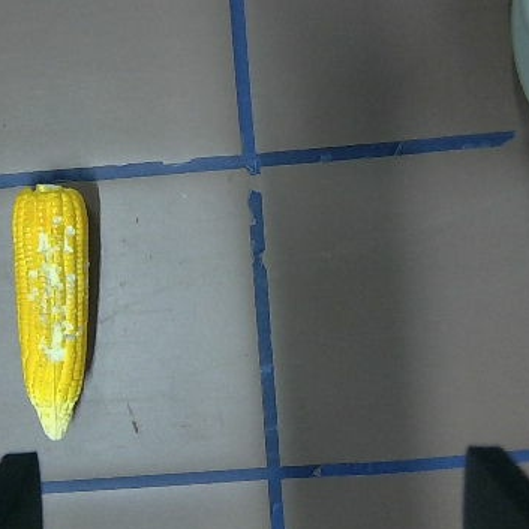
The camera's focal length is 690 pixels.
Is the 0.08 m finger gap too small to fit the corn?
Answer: no
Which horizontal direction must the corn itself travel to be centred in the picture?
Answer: right
